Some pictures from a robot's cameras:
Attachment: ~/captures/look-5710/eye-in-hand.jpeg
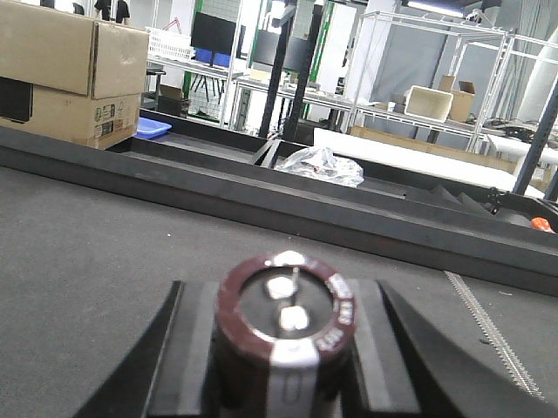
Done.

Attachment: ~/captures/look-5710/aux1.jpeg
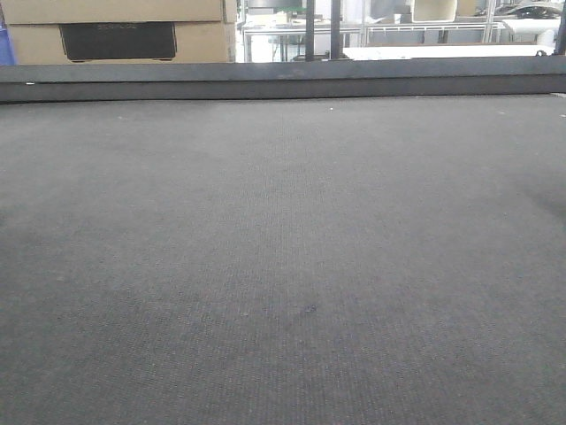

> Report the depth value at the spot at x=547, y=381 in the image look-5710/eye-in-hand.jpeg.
53.1 centimetres
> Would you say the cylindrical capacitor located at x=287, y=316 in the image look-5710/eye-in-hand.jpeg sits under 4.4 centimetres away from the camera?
no
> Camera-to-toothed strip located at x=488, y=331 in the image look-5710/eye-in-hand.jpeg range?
61.6 centimetres
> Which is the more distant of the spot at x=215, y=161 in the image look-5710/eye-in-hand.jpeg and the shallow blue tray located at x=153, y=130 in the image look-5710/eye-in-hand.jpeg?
the shallow blue tray located at x=153, y=130 in the image look-5710/eye-in-hand.jpeg
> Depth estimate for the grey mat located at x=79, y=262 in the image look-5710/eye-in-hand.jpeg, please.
56.4 centimetres
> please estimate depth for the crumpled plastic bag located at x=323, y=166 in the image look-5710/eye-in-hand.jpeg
147.6 centimetres
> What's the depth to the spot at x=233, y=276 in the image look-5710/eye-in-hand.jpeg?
9.6 centimetres
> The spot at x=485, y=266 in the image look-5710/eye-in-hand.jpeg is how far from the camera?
77.5 centimetres
